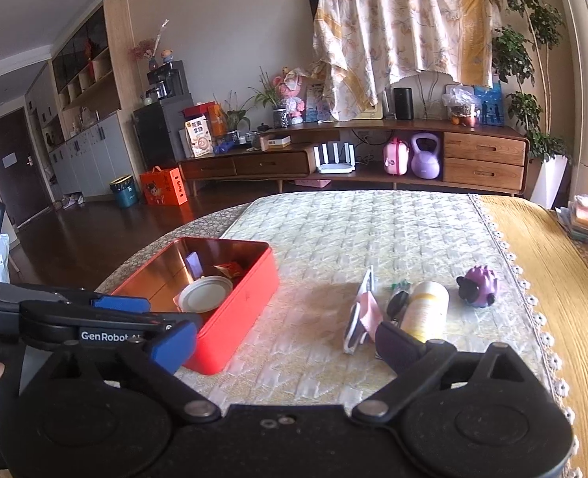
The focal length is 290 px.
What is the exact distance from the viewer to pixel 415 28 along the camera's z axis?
4.223 feet

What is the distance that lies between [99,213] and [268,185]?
2.00 metres

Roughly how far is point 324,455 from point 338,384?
242 mm

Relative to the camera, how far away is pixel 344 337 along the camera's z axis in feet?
1.00

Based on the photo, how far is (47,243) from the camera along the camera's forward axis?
235.1 centimetres

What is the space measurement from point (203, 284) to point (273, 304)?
0.343ft

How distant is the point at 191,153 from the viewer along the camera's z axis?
2.25 meters

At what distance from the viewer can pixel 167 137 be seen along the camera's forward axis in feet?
7.25

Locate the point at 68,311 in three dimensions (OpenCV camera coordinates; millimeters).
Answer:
(-123, 38, 122)

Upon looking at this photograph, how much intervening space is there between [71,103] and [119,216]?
200.3 cm

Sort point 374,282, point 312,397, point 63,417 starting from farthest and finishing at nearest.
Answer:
1. point 374,282
2. point 312,397
3. point 63,417

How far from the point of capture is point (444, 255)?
41.3 cm

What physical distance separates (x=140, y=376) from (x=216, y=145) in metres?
2.45

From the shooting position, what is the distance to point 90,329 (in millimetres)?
123

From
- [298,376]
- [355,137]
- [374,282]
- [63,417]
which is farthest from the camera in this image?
[355,137]

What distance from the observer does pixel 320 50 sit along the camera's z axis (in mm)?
1567

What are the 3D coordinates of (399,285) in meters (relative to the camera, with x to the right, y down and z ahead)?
(0.129, 0.055, 0.340)

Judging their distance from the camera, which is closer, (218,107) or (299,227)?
(299,227)

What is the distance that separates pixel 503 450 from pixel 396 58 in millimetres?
1903

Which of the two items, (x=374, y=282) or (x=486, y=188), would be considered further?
(x=486, y=188)

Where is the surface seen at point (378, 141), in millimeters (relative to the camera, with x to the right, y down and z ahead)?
(579, -670, 1881)

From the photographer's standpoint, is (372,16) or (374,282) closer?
(374,282)

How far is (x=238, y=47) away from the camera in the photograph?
1.91m
